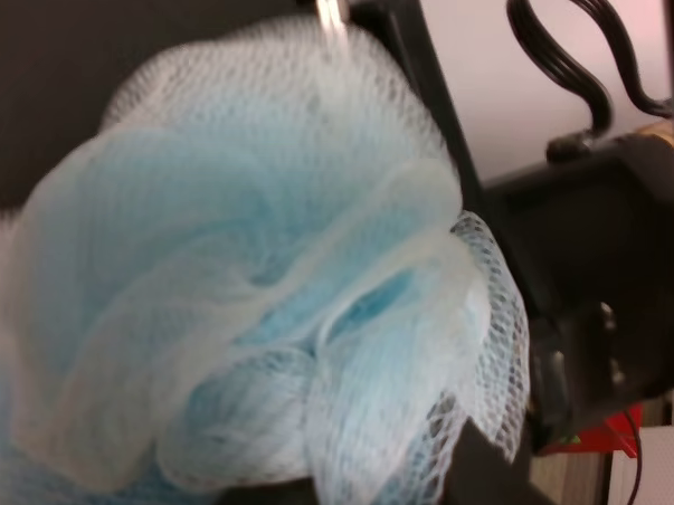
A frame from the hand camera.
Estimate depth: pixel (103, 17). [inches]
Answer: 17.1
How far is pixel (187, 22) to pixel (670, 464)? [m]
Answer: 0.968
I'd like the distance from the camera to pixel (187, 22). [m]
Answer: 0.483
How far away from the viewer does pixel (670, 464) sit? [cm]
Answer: 104.8
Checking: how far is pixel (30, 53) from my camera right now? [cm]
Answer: 39.3
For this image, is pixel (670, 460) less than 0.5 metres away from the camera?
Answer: No.
